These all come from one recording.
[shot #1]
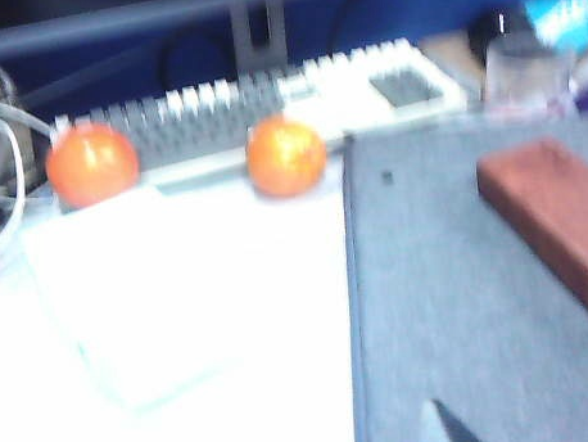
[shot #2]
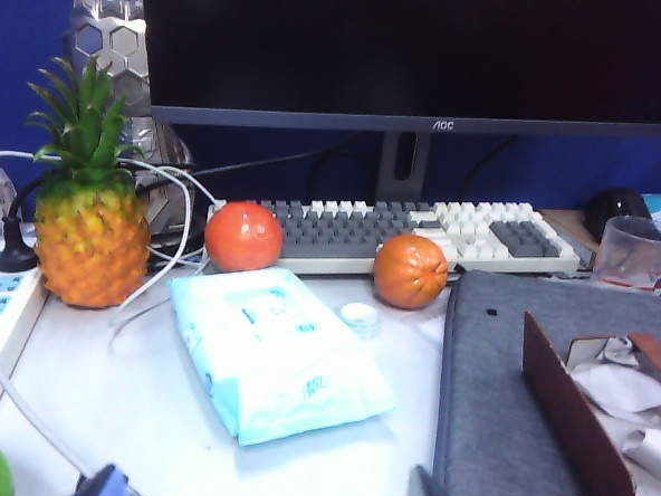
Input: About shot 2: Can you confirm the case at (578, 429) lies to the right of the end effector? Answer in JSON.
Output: {"result": true}
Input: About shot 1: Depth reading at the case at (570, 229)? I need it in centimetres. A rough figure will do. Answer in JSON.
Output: {"result_cm": 37}
